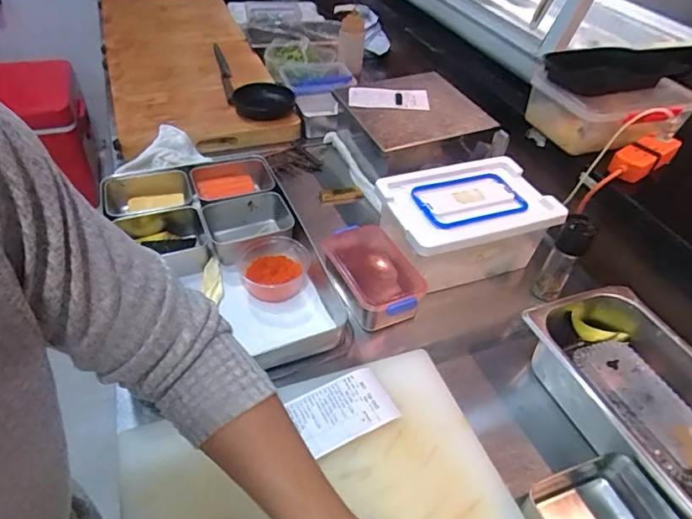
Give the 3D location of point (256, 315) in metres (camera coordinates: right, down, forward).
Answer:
(-0.132, 0.083, 0.696)

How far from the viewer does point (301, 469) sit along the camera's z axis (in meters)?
0.360

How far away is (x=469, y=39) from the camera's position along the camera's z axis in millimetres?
1067

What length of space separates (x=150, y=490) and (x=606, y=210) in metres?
0.756

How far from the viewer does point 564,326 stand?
683 millimetres

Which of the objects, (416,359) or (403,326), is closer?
(416,359)

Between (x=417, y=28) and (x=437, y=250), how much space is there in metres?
0.812

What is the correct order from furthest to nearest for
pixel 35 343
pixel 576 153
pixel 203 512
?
pixel 576 153, pixel 203 512, pixel 35 343

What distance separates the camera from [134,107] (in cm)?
105.2

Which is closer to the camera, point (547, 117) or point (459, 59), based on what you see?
point (547, 117)

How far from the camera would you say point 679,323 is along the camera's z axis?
0.710 m

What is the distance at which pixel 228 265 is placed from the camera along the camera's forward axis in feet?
2.456

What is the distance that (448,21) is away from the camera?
113.2cm

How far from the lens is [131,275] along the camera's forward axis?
33.1 centimetres

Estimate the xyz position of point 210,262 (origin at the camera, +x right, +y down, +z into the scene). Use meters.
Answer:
(-0.213, 0.005, 0.739)

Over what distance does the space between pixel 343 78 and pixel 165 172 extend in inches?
19.57

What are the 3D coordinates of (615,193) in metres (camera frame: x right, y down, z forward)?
(0.424, -0.103, 0.765)

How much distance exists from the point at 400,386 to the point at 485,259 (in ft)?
0.876

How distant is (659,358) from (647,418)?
12.7 cm

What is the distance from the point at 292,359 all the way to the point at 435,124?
1.708 feet

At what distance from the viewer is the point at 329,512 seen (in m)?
0.352

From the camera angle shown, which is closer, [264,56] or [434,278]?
[434,278]

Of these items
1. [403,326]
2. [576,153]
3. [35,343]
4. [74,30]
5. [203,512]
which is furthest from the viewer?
[74,30]
